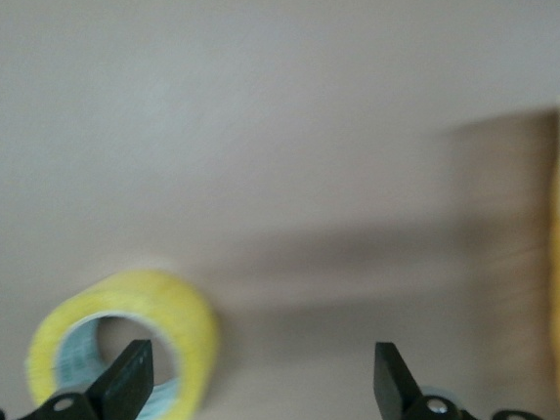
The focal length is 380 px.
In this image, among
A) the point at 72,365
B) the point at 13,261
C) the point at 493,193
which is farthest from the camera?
the point at 13,261

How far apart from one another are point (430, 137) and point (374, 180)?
51 mm

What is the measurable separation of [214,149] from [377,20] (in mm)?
151

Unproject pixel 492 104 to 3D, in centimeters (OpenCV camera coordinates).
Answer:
(15.3, -7.7, 26.6)

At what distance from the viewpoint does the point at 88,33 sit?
0.914 ft

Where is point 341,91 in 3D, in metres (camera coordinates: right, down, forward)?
(0.045, -0.086, 0.274)

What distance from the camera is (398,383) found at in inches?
4.58

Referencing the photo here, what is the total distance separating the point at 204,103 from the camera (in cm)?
27.9

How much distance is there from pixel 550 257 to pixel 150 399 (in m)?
0.301

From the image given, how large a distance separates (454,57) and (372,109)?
69 mm

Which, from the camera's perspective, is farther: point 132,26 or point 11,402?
point 11,402

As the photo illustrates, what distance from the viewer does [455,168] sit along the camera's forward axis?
27.2 cm

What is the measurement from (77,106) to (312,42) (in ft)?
0.586

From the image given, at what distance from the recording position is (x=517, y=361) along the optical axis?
0.909 feet

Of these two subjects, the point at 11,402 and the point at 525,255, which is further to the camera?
the point at 11,402

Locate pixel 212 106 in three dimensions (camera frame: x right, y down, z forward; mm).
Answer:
(-49, -75, 279)

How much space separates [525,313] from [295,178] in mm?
200

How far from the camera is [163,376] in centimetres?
28.5

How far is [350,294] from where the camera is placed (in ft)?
0.937

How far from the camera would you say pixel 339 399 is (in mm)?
293

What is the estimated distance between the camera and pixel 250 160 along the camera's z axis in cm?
28.1

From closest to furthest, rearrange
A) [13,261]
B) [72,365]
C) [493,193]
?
[72,365], [493,193], [13,261]
